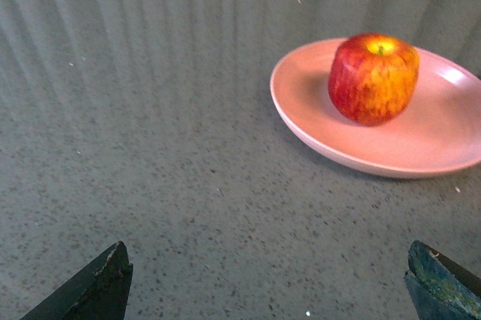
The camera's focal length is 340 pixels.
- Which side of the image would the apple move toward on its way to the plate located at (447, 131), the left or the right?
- right
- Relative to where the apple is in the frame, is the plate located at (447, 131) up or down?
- down
